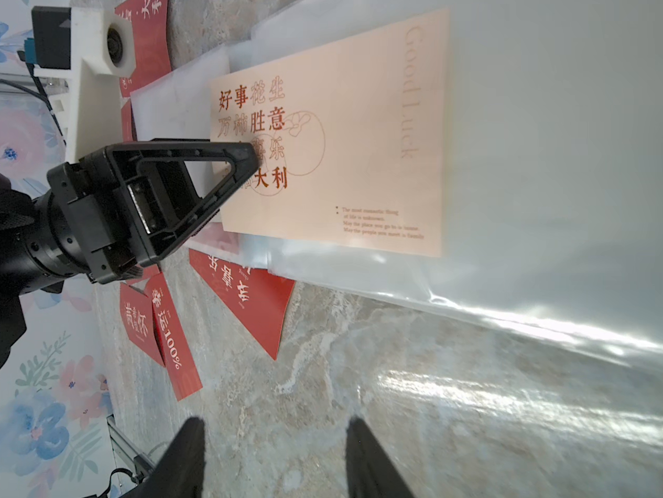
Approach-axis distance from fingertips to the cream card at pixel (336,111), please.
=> 12cm.
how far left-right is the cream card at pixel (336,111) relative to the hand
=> 3cm to the right.
